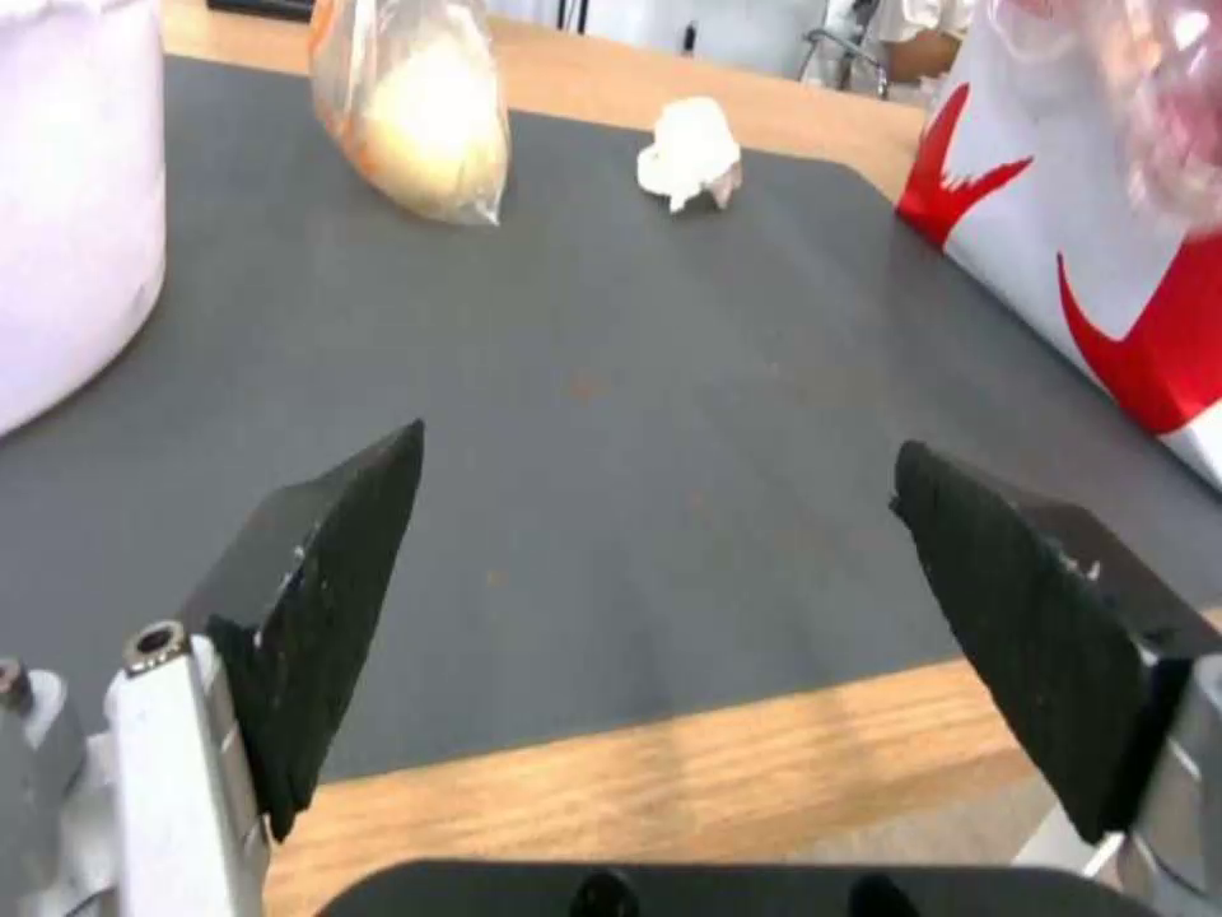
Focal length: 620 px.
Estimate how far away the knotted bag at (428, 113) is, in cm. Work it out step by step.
Physical size ≈ 9.4 cm
Edges: (316, 113), (507, 113)
Size in pixels = 507 - 316 = 191 px
Depth = focal length · physical size / size in pixels = 620 · 9.4 / 191 = 30.5 cm
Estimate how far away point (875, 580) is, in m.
0.221
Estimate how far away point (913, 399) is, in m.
0.308
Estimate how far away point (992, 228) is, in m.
0.410
